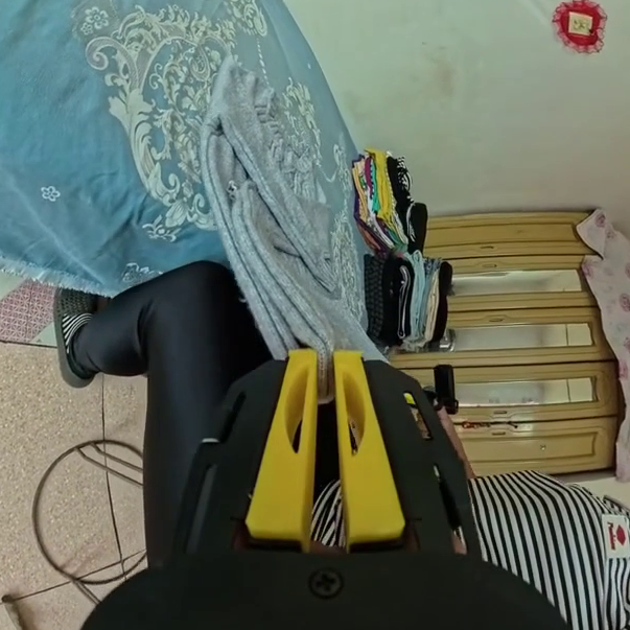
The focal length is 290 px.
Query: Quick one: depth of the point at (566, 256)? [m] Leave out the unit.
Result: 1.391
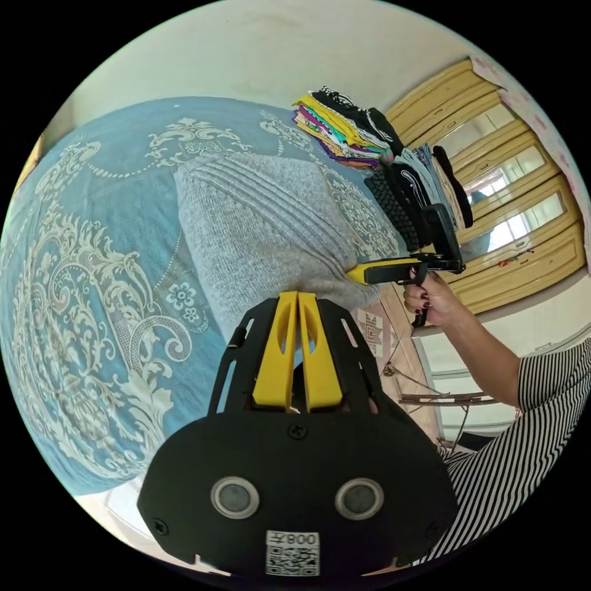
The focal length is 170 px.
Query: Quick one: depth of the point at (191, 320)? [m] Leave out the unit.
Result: 0.173
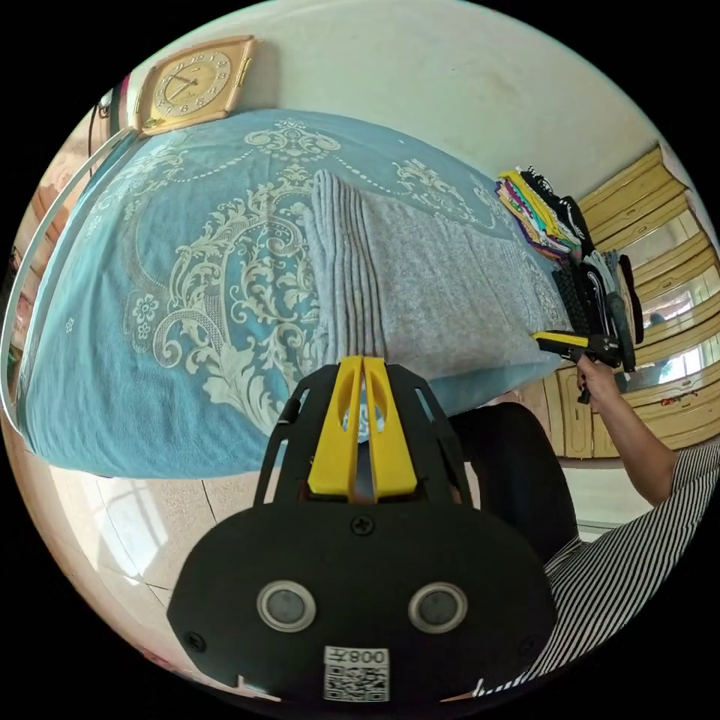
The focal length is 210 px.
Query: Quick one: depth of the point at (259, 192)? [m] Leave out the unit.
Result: 0.227
